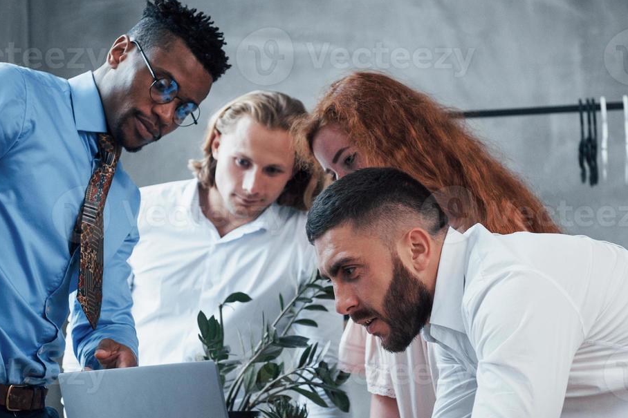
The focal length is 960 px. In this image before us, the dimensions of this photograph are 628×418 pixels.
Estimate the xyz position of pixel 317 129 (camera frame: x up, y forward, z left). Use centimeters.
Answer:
(18, 219, -1)

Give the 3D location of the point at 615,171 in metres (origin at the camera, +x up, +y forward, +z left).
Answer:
(0.15, 3.88, -1.21)

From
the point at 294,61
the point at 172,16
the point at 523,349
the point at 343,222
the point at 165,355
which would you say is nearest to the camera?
the point at 523,349

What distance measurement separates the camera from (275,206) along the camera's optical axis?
285cm

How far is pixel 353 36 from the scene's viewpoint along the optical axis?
4030 millimetres

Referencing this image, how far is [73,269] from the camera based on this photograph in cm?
187

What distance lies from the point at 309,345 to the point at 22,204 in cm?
78

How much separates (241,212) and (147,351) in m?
0.49

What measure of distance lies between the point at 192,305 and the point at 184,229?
0.78ft

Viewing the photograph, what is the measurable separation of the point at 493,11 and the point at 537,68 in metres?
0.30

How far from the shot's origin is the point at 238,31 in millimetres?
4050

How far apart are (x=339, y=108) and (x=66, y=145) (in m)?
0.61

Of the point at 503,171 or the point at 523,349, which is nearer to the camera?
the point at 523,349

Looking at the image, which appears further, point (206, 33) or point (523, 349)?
point (206, 33)

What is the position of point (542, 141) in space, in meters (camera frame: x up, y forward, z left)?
(0.28, 3.94, -0.93)

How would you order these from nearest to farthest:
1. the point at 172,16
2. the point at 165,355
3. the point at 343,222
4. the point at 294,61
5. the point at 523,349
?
the point at 523,349
the point at 343,222
the point at 172,16
the point at 165,355
the point at 294,61

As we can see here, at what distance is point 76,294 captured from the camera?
188cm

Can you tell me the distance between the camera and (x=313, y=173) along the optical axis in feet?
9.31

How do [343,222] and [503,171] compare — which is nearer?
[343,222]

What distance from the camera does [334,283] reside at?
1.52 meters

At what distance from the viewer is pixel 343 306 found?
1500 mm

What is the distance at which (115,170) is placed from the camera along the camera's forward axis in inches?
78.2

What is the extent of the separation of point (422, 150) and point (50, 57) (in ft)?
7.88
